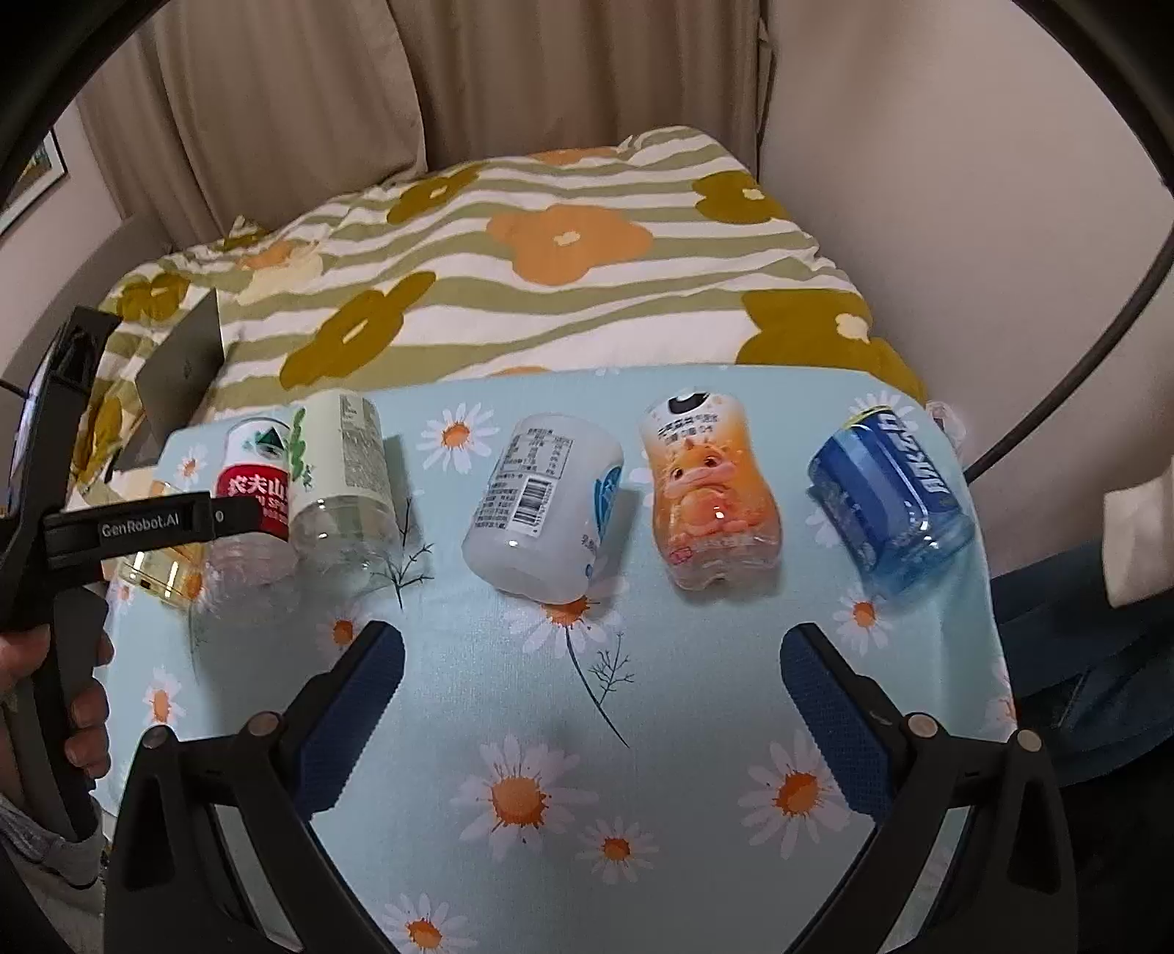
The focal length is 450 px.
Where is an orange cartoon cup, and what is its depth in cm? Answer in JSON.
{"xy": [715, 511], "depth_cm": 18.3}
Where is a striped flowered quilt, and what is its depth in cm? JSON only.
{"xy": [646, 249], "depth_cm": 68.2}
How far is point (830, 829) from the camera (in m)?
0.155
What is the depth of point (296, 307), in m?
0.731
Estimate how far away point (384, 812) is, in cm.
17.4
